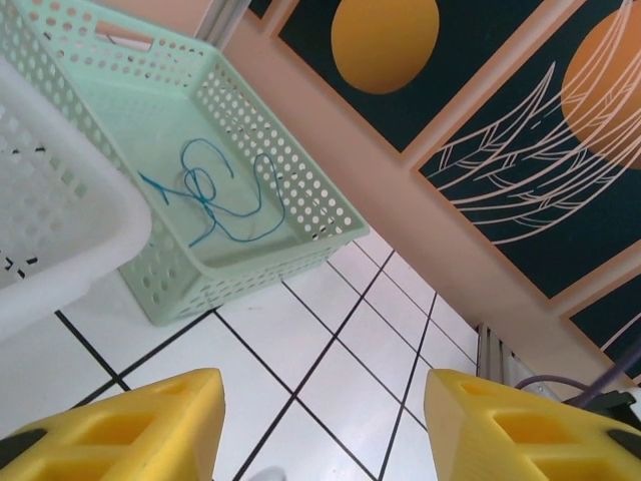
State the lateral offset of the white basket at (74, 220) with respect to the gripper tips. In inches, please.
5 to the left
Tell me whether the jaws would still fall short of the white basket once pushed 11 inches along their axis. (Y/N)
N
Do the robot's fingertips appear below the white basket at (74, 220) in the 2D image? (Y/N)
Y
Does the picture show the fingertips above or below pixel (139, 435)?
above
